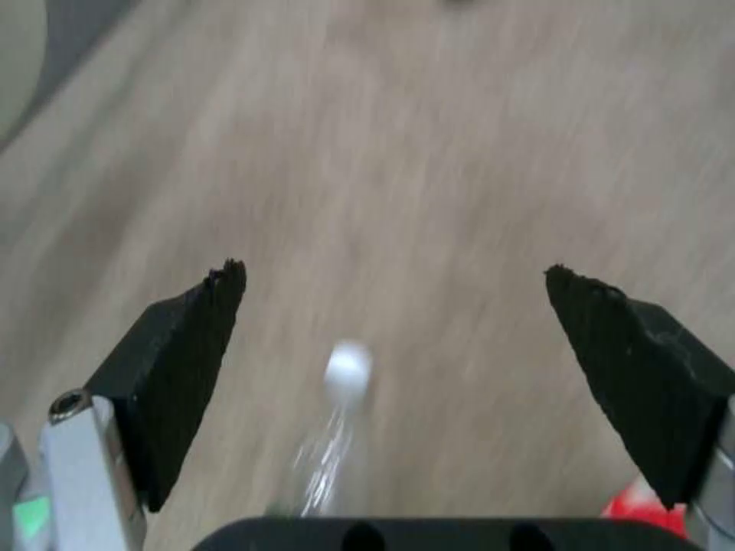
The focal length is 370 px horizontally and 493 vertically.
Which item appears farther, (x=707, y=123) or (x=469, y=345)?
(x=707, y=123)

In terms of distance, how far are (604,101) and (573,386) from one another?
0.886ft

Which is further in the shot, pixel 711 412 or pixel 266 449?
pixel 266 449

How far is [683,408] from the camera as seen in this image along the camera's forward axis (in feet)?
0.247

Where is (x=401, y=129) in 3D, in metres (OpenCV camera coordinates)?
(0.040, -0.134, 0.448)

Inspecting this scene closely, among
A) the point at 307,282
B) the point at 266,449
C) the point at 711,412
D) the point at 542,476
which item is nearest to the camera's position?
the point at 711,412

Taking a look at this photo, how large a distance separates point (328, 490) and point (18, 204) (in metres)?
0.567

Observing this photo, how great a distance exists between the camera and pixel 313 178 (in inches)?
17.16

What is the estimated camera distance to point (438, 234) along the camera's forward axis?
365mm

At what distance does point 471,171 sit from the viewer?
1.299 feet

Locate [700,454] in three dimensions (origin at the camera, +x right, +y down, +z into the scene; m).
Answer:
(0.066, 0.026, 0.073)

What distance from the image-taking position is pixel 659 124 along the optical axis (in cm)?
38.1

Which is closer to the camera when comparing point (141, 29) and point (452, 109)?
point (452, 109)

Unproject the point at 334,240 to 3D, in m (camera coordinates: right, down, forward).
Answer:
(-0.035, -0.028, 0.386)

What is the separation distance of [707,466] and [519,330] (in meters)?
0.239

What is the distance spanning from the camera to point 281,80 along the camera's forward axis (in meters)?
0.547

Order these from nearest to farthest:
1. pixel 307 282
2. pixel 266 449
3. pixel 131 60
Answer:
pixel 266 449
pixel 307 282
pixel 131 60

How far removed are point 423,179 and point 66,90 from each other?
2.234ft

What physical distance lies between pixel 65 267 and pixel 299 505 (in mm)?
382

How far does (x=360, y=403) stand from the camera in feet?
0.992

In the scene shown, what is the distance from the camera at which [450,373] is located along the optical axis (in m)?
0.299

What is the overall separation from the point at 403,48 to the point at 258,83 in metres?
0.219

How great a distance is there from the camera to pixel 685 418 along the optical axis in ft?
0.247
